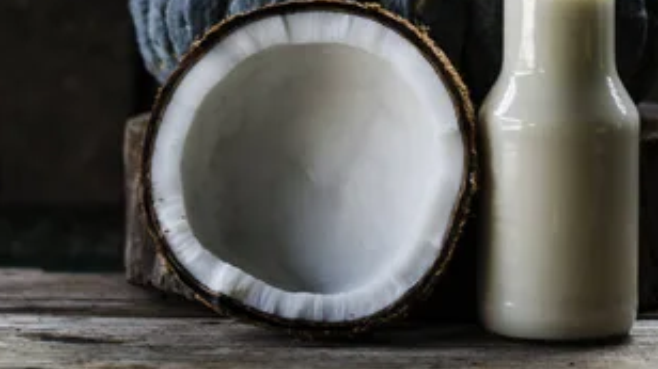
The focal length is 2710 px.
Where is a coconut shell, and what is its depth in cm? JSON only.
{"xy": [458, 212], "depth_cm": 92.1}
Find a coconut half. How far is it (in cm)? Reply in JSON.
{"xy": [310, 163], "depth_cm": 97.3}
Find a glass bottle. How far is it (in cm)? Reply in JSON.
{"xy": [560, 120], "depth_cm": 93.0}
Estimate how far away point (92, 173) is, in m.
1.23
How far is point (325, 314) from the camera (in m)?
0.92
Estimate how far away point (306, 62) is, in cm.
96.6
